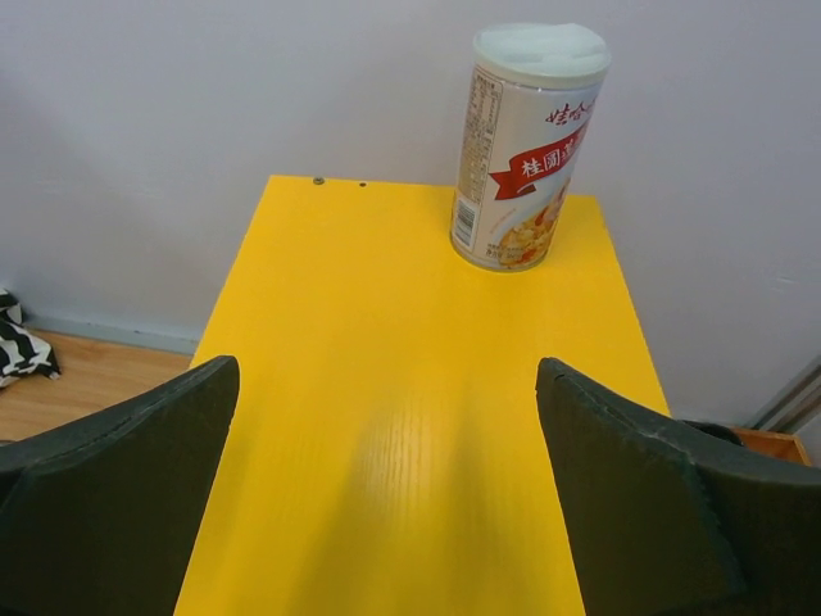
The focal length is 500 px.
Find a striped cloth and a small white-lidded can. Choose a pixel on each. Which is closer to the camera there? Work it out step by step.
Striped cloth: at (27, 353), depth ≈ 64.2 cm
Small white-lidded can: at (536, 71), depth ≈ 21.8 cm
Comparison: 21.8 < 64.2
Closer to the camera: small white-lidded can
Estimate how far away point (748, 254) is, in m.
0.46
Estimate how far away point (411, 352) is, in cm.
26.1
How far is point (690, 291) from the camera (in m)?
0.50
